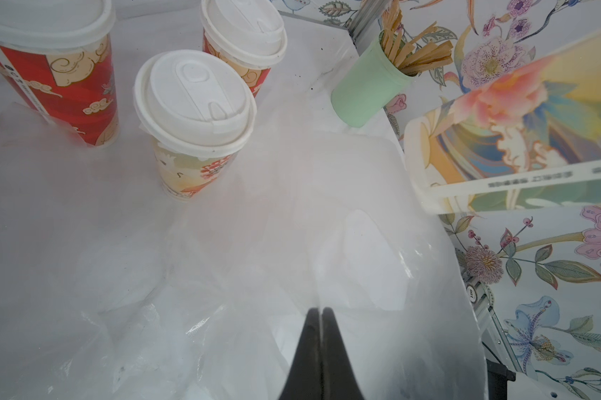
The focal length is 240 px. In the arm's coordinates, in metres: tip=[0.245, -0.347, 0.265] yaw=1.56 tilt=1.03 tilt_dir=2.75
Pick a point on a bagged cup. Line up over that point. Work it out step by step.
Bagged cup: pixel (193, 99)
Going straight down, the gripper lands at: (211, 316)
Offset right in the image: about -0.067 m
Offset up in the image: about 0.138 m
Image right, in the arm's axes = (cos(yaw), sin(yaw)) = (cos(1.56), sin(1.56)) = (0.011, 1.000)
Image up, in the arm's axes = (-sin(yaw), cos(yaw)) = (-1.000, 0.011)
Move = offset right * image right + offset up * image up = -0.067 * (0.011, 1.000) + 0.138 * (-1.000, 0.011) = (-0.139, -0.065) m
Goal = tip + move = (0.245, -0.347) + (-0.139, -0.065) = (0.106, -0.412) m
Distance to move = sqrt((-0.139)^2 + (-0.065)^2) = 0.153 m
Lined up before moving (within 0.02 m)? 0.153 >= 0.02, so no
